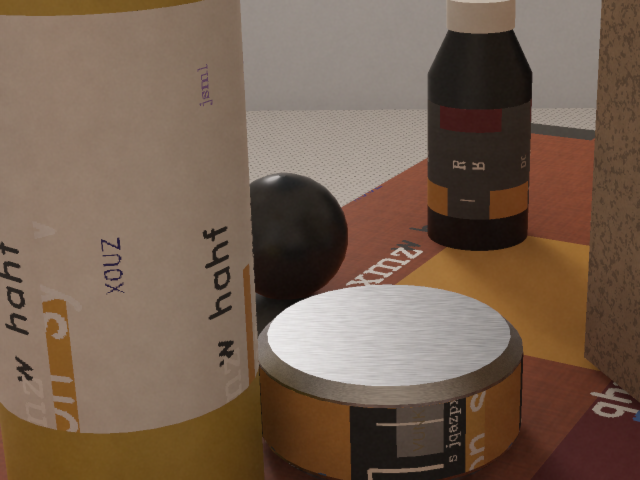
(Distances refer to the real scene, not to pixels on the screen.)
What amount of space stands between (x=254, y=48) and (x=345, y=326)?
3.68 metres

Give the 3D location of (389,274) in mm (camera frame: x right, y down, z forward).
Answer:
(30, 15, 530)

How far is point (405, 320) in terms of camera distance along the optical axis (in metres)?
0.40

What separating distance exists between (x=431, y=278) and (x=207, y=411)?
0.21 metres

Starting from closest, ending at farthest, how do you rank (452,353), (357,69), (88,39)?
(88,39), (452,353), (357,69)

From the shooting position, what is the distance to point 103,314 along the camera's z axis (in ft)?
1.03

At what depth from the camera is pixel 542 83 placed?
3.97 m

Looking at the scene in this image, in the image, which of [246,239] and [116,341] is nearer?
[116,341]

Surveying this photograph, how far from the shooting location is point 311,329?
0.40 meters

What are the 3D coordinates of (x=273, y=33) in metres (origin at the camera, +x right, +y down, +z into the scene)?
(-0.150, -0.668, 3.986)

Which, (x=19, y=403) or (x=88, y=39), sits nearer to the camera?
(x=88, y=39)

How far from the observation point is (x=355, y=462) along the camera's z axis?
362 mm

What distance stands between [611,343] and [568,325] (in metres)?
0.05

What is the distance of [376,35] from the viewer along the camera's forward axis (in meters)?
3.96

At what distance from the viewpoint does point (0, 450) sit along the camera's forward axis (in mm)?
398

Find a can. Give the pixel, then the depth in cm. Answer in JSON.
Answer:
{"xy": [390, 384], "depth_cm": 35.7}

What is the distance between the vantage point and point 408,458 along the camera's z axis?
1.181 feet
